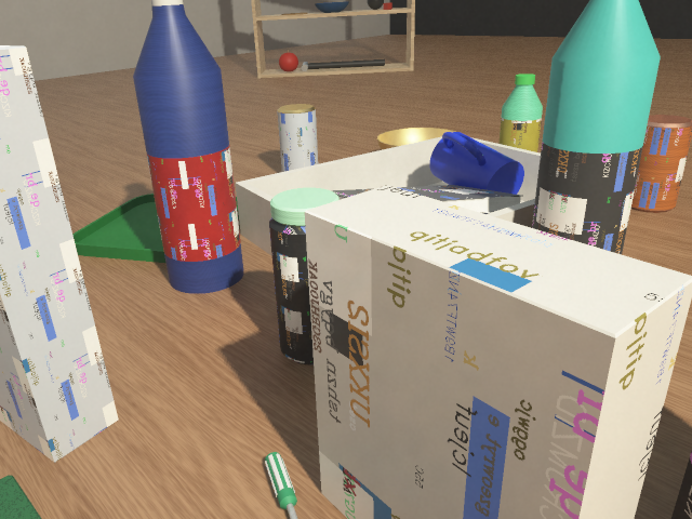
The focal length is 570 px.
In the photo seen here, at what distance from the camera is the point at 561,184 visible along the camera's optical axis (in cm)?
55.4

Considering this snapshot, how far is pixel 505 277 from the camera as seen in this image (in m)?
0.219

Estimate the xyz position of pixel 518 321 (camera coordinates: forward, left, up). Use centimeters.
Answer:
(20.8, -6.1, -2.2)

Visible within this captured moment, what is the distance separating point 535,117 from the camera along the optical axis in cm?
92.7

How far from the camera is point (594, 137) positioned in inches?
20.58

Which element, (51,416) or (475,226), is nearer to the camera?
(475,226)

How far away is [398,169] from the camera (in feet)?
2.947

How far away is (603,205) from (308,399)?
0.327 m

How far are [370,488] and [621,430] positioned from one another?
0.155m

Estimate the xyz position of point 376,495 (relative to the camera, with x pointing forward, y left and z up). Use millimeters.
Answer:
(322, -17, -132)

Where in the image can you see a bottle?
(188, 154)

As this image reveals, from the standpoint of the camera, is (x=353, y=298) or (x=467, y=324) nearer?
(x=467, y=324)

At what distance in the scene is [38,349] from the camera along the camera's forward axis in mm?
372

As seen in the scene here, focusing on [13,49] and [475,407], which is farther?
[13,49]

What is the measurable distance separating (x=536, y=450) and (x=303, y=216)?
267 millimetres

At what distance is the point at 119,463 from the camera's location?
402 millimetres

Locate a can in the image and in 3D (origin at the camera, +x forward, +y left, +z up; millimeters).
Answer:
[662, 162], at (781, -417, 128)

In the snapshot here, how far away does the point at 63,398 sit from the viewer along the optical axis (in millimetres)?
397

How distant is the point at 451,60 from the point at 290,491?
2.441 metres
